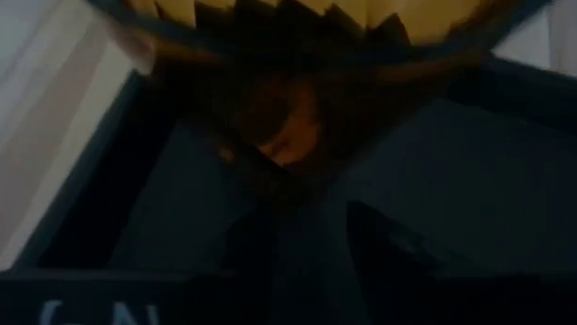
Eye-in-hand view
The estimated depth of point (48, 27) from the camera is 0.168 meters.
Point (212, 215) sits 0.136 meters from the camera.
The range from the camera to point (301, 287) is 0.126 meters.
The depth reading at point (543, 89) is 0.145 meters.
